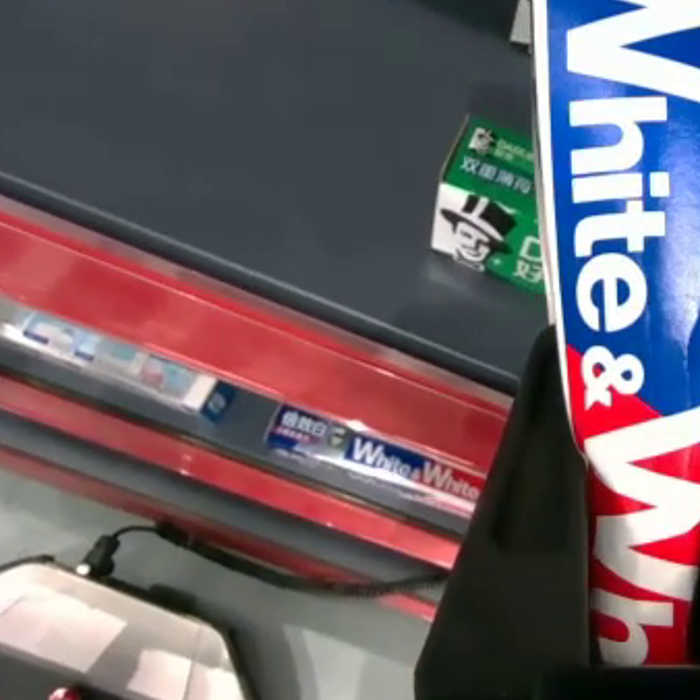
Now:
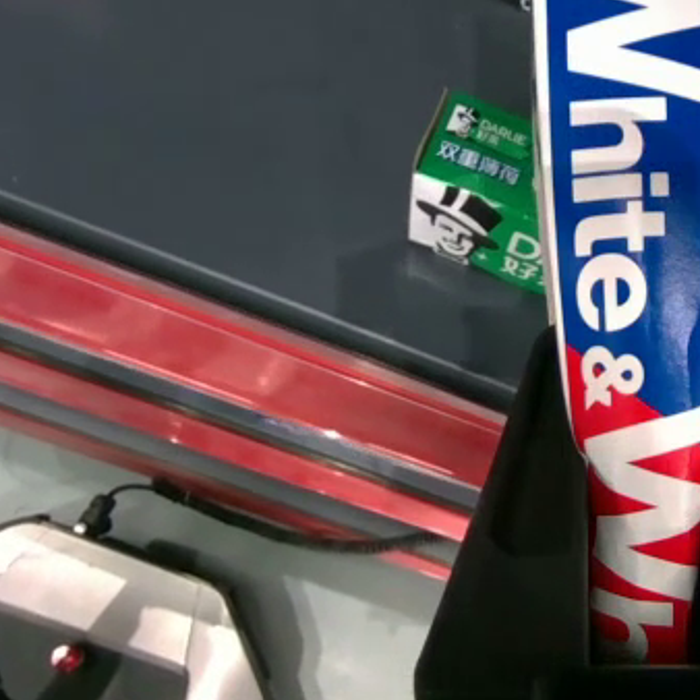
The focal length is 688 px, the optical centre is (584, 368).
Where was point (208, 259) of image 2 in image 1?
[252, 268]
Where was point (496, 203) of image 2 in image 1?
[511, 210]
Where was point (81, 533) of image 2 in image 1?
[84, 574]
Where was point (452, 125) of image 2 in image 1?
[473, 144]
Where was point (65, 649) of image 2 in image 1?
[63, 691]
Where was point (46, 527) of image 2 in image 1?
[50, 567]
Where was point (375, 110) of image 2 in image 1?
[401, 141]
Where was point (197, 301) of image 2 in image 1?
[243, 302]
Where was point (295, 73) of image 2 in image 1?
[330, 109]
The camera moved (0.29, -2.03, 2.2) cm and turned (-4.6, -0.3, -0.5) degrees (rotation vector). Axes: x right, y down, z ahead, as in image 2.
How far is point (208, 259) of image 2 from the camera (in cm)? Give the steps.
Match in image 1: (252, 268)
Lens distortion: small
Corrected for the turn = (252, 268) rotated by (4.6, 0.3, 0.5) degrees = (253, 208)
Shift in y = 208 - 259 = -51 px
Pixels from centre = 208 - 368 = -160 px
Depth = (focal length · move down - pixels from centre · move ahead) / shift = (688 · (-2.03) - (-160) · 2.2) / (-51) = (-1396.64 - (-352)) / (-51) = -1044.64 / (-51) = 20.5 cm
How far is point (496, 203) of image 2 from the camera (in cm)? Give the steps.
Match in image 1: (511, 210)
Lens distortion: small
Corrected for the turn = (511, 210) rotated by (4.6, 0.3, 0.5) degrees = (515, 150)
Shift in y = 150 - 203 = -53 px
Pixels from centre = 150 - 368 = -218 px
Depth = (focal length · move down - pixels from centre · move ahead) / shift = (688 · (-2.03) - (-218) · 2.2) / (-53) = (-1396.64 - (-479.6)) / (-53) = -917.04 / (-53) = 17.3 cm
